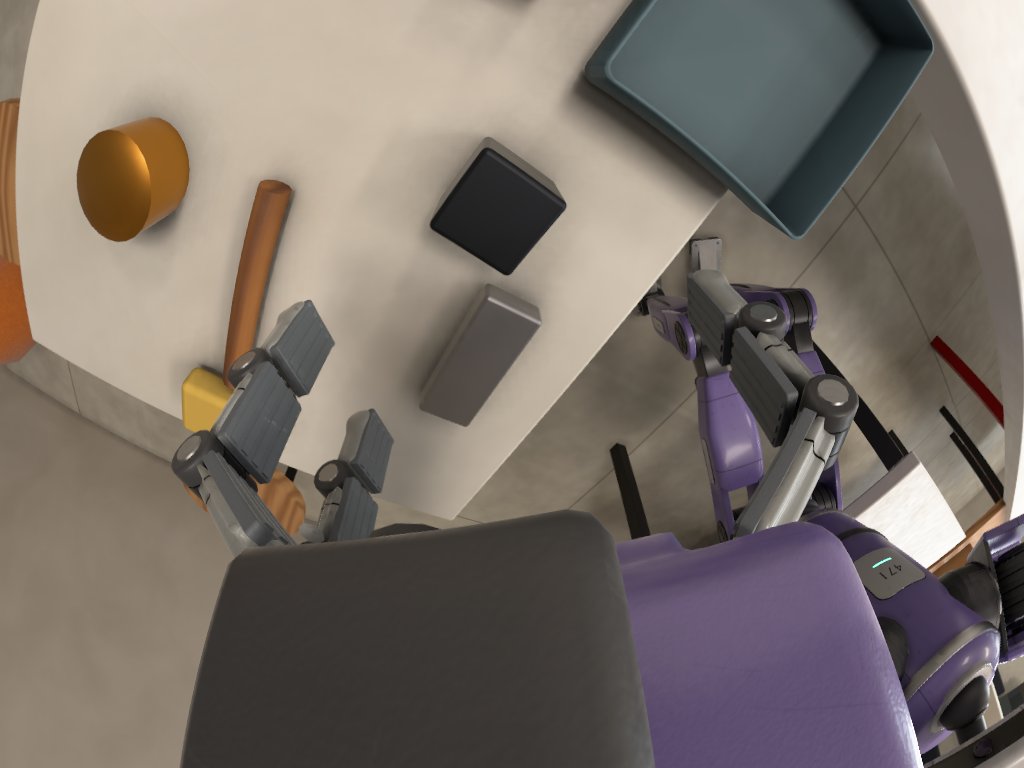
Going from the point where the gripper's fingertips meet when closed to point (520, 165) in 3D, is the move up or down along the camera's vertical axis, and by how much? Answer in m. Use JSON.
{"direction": "up", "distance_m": 0.110}

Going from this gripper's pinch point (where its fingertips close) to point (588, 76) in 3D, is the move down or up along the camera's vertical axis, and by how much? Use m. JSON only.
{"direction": "up", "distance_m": 0.175}

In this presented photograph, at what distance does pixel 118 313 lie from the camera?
1.016 ft

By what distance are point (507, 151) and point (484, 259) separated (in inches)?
2.86

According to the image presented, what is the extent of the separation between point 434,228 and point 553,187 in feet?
0.256

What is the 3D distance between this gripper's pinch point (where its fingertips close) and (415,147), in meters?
0.188

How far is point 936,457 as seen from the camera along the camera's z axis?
2.057 m

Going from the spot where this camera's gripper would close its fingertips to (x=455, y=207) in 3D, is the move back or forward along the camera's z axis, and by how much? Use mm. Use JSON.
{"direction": "forward", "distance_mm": 76}

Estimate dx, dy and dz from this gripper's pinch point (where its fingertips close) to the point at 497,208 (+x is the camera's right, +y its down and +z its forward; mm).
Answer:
(-9, -83, 78)

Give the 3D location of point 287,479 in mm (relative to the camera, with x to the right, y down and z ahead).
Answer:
(-597, 254, 1020)

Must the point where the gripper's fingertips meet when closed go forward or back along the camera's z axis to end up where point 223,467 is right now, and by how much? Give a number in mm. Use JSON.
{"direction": "back", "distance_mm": 75}

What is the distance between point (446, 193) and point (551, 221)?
0.228ft

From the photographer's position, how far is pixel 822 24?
17.9 cm

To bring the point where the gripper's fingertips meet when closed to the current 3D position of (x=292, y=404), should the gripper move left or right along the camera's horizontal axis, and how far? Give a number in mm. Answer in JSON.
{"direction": "left", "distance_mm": 67}

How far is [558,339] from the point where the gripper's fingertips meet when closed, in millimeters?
214

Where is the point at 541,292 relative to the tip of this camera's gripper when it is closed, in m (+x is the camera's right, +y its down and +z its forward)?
(0.022, -0.055, 0.180)

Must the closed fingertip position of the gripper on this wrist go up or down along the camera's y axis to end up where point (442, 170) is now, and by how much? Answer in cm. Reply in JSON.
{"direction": "up", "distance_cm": 12.9}

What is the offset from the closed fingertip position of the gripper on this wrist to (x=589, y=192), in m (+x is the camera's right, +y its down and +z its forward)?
(0.054, -0.119, 0.129)

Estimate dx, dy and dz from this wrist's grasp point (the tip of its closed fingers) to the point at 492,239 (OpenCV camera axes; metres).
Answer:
(-0.012, -0.068, 0.090)

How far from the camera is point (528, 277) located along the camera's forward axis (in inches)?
12.79
